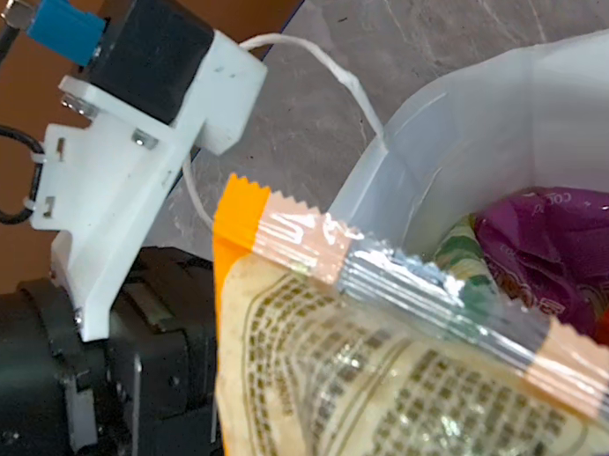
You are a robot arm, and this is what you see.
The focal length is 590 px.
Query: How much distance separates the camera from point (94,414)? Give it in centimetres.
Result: Roughly 17.2cm from the viewpoint.
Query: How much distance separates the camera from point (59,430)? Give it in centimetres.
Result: Roughly 17.0cm from the viewpoint.
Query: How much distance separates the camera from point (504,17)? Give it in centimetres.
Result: Roughly 59.8cm from the viewpoint.
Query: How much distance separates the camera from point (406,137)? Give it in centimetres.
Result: Roughly 24.8cm from the viewpoint.
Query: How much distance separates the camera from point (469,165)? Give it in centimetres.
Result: Roughly 29.2cm from the viewpoint.
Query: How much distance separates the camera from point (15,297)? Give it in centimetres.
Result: Roughly 18.5cm from the viewpoint.
